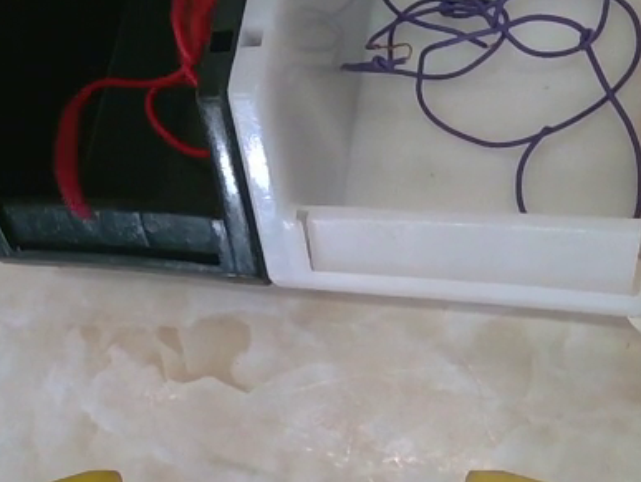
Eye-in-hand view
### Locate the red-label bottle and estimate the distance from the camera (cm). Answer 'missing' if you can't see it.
missing

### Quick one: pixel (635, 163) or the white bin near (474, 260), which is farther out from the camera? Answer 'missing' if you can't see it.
Pixel (635, 163)

